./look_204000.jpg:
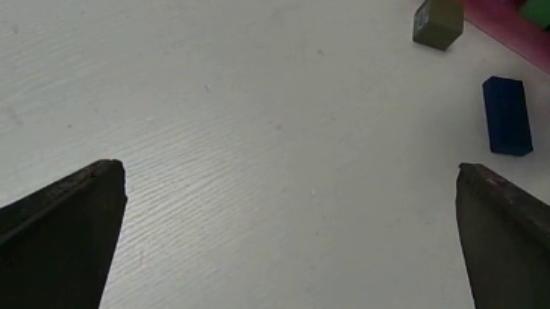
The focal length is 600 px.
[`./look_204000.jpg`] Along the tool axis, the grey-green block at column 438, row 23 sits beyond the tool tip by 0.254 m.
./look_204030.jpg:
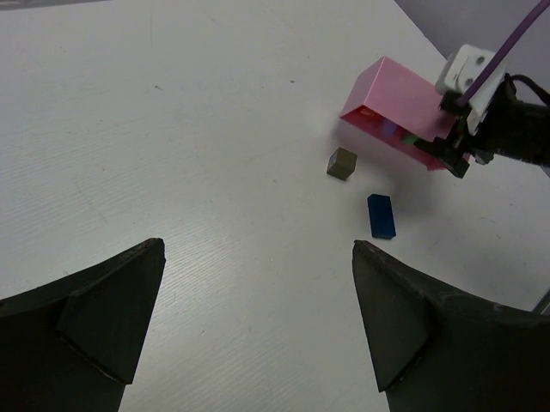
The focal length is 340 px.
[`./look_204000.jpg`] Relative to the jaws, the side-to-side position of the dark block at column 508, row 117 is 0.156 m right.
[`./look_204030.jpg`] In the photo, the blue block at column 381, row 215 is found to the right of the gripper.
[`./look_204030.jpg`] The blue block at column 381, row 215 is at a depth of 0.455 m.
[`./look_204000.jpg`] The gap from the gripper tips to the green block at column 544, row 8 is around 0.403 m.
